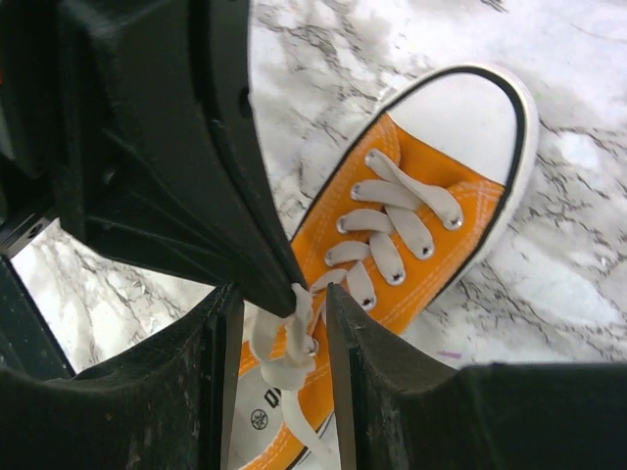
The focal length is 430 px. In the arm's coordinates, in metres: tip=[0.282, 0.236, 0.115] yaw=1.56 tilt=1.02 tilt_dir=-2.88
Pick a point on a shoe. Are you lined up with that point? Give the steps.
Shoe: pixel (409, 214)
Going straight down, the gripper lands at: (283, 291)
Gap right in the picture ≈ 0.036 m
Gap up in the picture ≈ 0.031 m
Picture right, in the arm's axes = (cos(yaw), sin(yaw)) = (cos(1.56), sin(1.56)) = (0.011, 1.000)
Picture up, in the arm's axes = (-sin(yaw), cos(yaw)) = (-1.000, 0.011)
Move = gap right × picture right + gap up × picture up = 0.036 × (0.011, 1.000) + 0.031 × (-1.000, 0.011) = (-0.031, 0.036) m
Target = tip + move = (0.282, 0.236) + (-0.031, 0.036) = (0.251, 0.272) m
Length of the move = √((-0.031)² + 0.036²) = 0.048 m
Lined up (within 0.02 m)? 0.048 ≥ 0.02, so no
